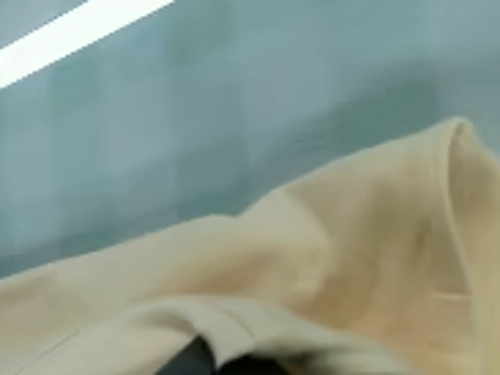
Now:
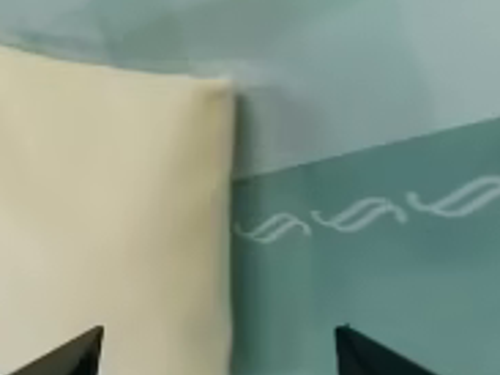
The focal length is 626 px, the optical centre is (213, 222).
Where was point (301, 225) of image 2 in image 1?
out of view
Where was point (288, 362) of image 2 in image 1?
out of view
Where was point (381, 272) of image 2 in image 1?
out of view
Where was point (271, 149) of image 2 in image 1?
out of view
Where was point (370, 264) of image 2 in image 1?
out of view
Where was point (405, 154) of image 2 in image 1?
out of view
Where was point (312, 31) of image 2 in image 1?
out of view
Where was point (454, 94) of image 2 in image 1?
out of view
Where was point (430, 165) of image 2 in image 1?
out of view
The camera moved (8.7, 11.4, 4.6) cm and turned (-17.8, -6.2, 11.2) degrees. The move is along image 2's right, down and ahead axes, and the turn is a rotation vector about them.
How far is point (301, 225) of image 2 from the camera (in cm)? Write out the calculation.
In image 1: out of view, so can't triangulate
Estimated depth ~ 20.9 cm
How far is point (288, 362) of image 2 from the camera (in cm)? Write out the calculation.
In image 1: out of view, so can't triangulate
Estimated depth ~ 23.3 cm
